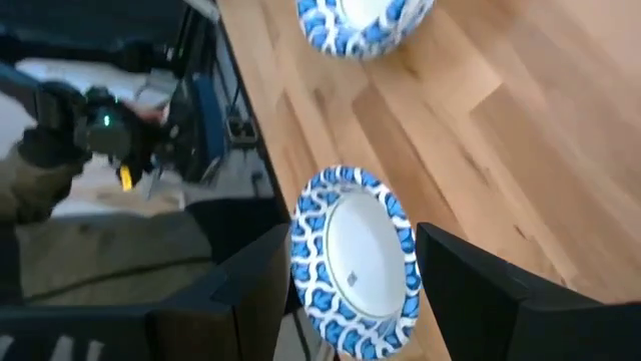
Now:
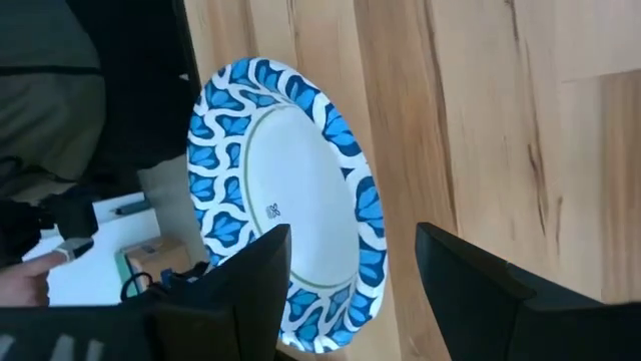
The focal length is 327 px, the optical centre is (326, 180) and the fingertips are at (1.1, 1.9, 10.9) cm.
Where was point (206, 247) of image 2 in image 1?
[310, 316]
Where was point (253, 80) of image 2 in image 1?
[324, 181]
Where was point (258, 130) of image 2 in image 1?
[331, 224]
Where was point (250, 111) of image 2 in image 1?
[324, 210]
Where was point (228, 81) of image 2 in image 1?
[310, 189]
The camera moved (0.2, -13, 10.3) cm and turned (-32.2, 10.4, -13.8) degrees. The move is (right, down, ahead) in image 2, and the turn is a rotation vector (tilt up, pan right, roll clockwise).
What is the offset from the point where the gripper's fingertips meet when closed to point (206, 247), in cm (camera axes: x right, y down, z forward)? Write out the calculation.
In image 1: (310, 316)
Lens distortion: small
Without the rotation = (310, 316) rotated by (32.2, -10.4, 13.8) degrees = (242, 112)
Disparity in y = 112 - 247 = -135 px
Pixels from centre = 112 - 180 = -68 px
Depth = (focal length * move down - pixels from centre * move ahead) / disparity = (327 * (-13) - (-68) * 10.3) / (-135) = (-4251 - (-700.4)) / (-135) = -3550.6 / (-135) = 26.3 cm
Right of the camera = (x - centre x) * depth / focal length = (206 - 326) * 26.3 / 327 = -9.7 cm
Down from the camera = (y - centre y) * depth / focal length = (247 - 180) * 26.3 / 327 = 5.4 cm
From the fingertips = (right, down, depth) - fingertips = (-9.7, 5.4, 26.3) - (1.1, 1.9, 10.9) = (-10.8, 3.5, 15.4) cm
If I closed now, would that point be between the fingertips? no
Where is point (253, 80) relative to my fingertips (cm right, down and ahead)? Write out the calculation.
In image 1: (324, 181)
Lens distortion: small
Without the rotation = (324, 181) rotated by (32.2, -10.4, 13.8) degrees = (282, -34)
Disparity in y = -34 - 80 = -114 px
Pixels from centre = -34 - 180 = -214 px
Depth = (focal length * move down - pixels from centre * move ahead) / disparity = (327 * (-13) - (-214) * 10.3) / (-114) = (-4251 - (-2204.2)) / (-114) = -2046.8 / (-114) = 18.0 cm
Right of the camera = (x - centre x) * depth / focal length = (253 - 326) * 18.0 / 327 = -4.0 cm
Down from the camera = (y - centre y) * depth / focal length = (80 - 180) * 18.0 / 327 = -5.5 cm
From the fingertips = (right, down, depth) - fingertips = (-4.0, -5.5, 18.0) - (1.1, 1.9, 10.9) = (-5.1, -7.4, 7.1) cm
If I closed now, would that point be between the fingertips? no
